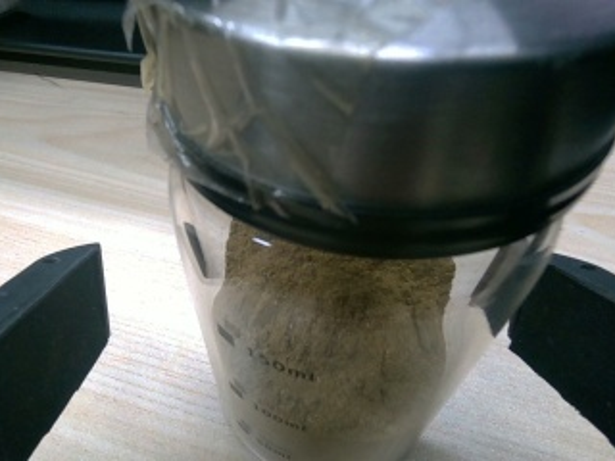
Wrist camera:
<question>depth of the surface at (592, 433)
(in millimetres)</question>
<answer>141 millimetres</answer>
<question>Is the surface at (37, 412) more remote from the camera than the surface at (125, 81)? Return a boolean.</question>
<answer>false</answer>
<question>Give me the depth of the surface at (364, 417). (in millimetres)</question>
<answer>89 millimetres</answer>
<question>What distance separates the surface at (273, 404) from the camera? (in millimetres)</question>
<answer>84 millimetres</answer>
<question>Compute the norm of the vector from the surface at (62, 85) to the surface at (37, 412). (in millimetres)</question>
<answer>276 millimetres</answer>
<question>Camera-to-surface at (260, 377) range? (in millimetres)</question>
<answer>76 millimetres</answer>
<question>Find the distance between the surface at (62, 85) and the camera. (in millimetres)</question>
<answer>271 millimetres</answer>
